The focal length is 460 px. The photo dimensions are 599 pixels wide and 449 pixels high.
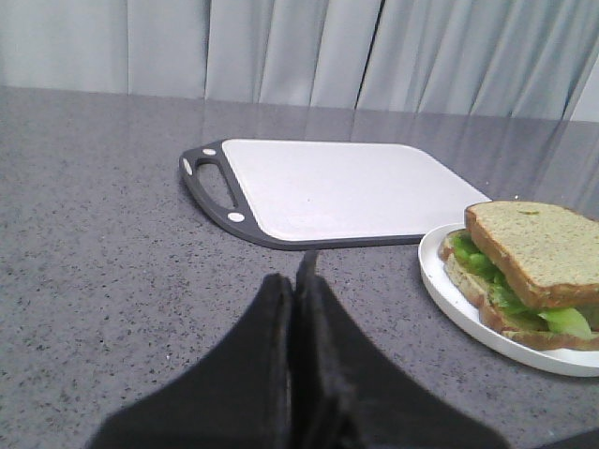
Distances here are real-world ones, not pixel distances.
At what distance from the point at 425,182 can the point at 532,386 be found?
0.305 m

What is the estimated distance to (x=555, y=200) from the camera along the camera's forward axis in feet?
2.016

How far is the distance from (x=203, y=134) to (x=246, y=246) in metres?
0.262

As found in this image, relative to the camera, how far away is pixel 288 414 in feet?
0.296

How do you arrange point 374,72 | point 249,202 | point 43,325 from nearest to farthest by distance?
point 43,325 → point 249,202 → point 374,72

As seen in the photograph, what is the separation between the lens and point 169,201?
0.443m

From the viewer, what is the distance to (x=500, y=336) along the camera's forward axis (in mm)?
320

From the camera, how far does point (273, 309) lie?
0.335ft

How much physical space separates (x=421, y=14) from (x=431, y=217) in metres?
0.464

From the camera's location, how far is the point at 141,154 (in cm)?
52.0

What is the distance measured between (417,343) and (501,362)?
2.31 inches

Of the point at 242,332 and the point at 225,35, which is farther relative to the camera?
the point at 225,35

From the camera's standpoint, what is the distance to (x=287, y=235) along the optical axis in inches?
16.26

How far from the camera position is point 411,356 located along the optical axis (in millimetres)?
319

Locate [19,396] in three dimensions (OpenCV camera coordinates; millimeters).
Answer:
(-147, 89, 246)

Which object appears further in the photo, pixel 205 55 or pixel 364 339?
pixel 205 55

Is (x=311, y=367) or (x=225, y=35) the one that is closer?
(x=311, y=367)

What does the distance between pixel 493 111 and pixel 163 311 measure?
864 millimetres

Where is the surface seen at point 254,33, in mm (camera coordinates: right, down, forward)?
(-70, -298, 706)

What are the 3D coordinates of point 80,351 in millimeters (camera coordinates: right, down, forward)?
(-129, 75, 277)

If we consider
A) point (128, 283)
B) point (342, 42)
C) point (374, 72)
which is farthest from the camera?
point (374, 72)

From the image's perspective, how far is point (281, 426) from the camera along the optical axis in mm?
68

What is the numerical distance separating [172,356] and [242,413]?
0.241 metres
